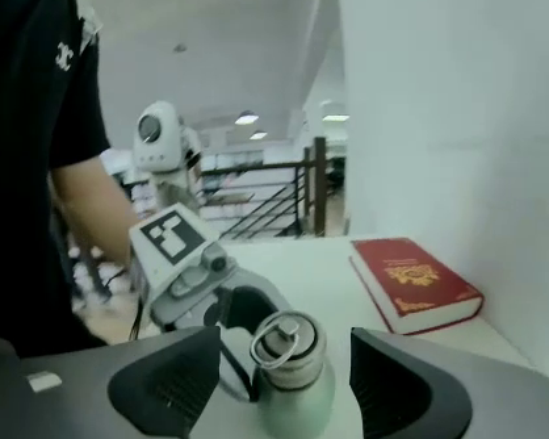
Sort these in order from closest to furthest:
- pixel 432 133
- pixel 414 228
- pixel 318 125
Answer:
1. pixel 432 133
2. pixel 414 228
3. pixel 318 125

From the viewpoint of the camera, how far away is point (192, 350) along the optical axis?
68 mm

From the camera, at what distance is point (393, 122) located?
0.528 meters

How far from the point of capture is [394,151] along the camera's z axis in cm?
54.0

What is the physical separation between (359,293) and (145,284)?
0.381 metres

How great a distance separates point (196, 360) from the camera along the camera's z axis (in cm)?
6.9

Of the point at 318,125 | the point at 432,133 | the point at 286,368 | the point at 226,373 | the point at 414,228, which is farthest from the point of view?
the point at 318,125

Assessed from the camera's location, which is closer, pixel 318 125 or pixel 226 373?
pixel 226 373

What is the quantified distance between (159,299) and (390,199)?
657 millimetres

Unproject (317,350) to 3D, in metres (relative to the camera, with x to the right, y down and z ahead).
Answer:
(0.028, 0.088, 0.115)

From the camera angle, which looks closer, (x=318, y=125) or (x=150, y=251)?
(x=150, y=251)

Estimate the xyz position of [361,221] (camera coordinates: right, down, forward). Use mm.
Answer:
(388, 5, 832)

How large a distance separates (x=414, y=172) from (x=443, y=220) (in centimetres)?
16.1

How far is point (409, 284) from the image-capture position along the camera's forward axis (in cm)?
29.9

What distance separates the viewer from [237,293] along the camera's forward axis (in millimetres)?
205

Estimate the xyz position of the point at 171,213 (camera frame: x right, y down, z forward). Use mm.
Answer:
(-114, -8, 207)

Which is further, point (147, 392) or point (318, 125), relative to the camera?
point (318, 125)

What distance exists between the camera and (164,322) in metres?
0.154

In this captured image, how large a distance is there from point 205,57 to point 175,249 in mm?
3705

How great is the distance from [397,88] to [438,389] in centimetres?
69.8

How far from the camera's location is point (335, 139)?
486.5cm

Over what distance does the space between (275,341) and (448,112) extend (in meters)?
0.507

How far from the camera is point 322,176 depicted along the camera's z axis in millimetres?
2163
